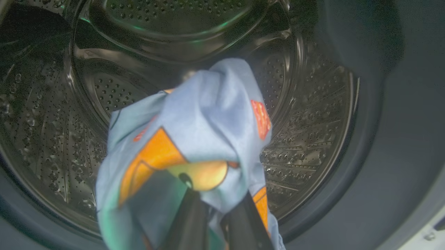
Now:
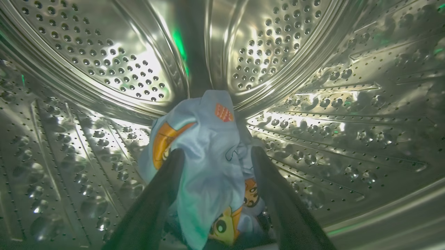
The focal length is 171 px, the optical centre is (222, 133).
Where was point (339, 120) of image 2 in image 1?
[280, 169]
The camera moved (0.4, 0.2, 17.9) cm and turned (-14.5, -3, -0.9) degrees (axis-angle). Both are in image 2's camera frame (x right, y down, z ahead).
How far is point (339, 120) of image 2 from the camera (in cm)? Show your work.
Same point in image 1: (280, 169)
Lens distortion: small
Without the rotation = (280, 169) rotated by (14.5, 3, 0.9) degrees = (289, 126)
Shift in x = 289 - 339 = -50 px
Pixels from centre = 289 - 222 = 67 px
Depth = (focal length * move right - pixels from centre * move ahead) / shift = (171 * 0.4 - 67 * 17.9) / (-50) = (68.4 - 1199.3) / (-50) = -1130.9 / (-50) = 22.6 cm
